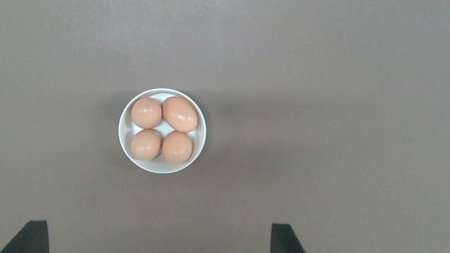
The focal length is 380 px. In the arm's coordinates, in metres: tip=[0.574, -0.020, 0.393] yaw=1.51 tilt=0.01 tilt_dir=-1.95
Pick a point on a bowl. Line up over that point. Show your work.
Bowl: pixel (128, 128)
Spot straight below the gripper: (180, 109)
Offset right in the picture: about -0.073 m
Offset up in the picture: about -0.028 m
Picture right, in the arm's axes = (cos(yaw), sin(yaw)) = (cos(1.51), sin(1.51)) = (0.061, 0.998)
Picture up, in the arm's axes = (-sin(yaw), cos(yaw)) = (-0.998, 0.061)
Move = offset right * picture right + offset up * picture up = -0.073 * (0.061, 0.998) + (-0.028) * (-0.998, 0.061) = (0.023, -0.075) m
New position = tip + move = (0.574, -0.020) + (0.023, -0.075) = (0.597, -0.095) m
Length of the move = sqrt(0.023^2 + (-0.075)^2) = 0.078 m
Lined up before the move (within 0.02 m)? 0.078 >= 0.02, so no
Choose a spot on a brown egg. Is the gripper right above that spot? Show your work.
Brown egg: pixel (178, 110)
Spot straight below the gripper: (180, 109)
Offset right in the picture: about -0.002 m
Offset up in the picture: about -0.001 m
Picture right, in the arm's axes = (cos(yaw), sin(yaw)) = (cos(1.51), sin(1.51)) = (0.061, 0.998)
Picture up, in the arm's axes = (-sin(yaw), cos(yaw)) = (-0.998, 0.061)
Move = offset right * picture right + offset up * picture up = -0.002 * (0.061, 0.998) + (-0.001) * (-0.998, 0.061) = (0.001, -0.002) m
New position = tip + move = (0.574, -0.020) + (0.001, -0.002) = (0.575, -0.022) m
Length of the move = sqrt(0.001^2 + (-0.002)^2) = 0.002 m
Lined up (within 0.02 m)? 0.002 < 0.02, so yes
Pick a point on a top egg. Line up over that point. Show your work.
Top egg: pixel (148, 108)
Spot straight below the gripper: (180, 109)
Offset right in the picture: about -0.042 m
Offset up in the picture: about 0.003 m
Picture right, in the arm's axes = (cos(yaw), sin(yaw)) = (cos(1.51), sin(1.51)) = (0.061, 0.998)
Picture up, in the arm's axes = (-sin(yaw), cos(yaw)) = (-0.998, 0.061)
Move = offset right * picture right + offset up * picture up = -0.042 * (0.061, 0.998) + 0.003 * (-0.998, 0.061) = (-0.006, -0.042) m
New position = tip + move = (0.574, -0.020) + (-0.006, -0.042) = (0.568, -0.062) m
Length of the move = sqrt((-0.006)^2 + (-0.042)^2) = 0.042 m
Lined up before the move (within 0.02 m)? 0.042 >= 0.02, so no
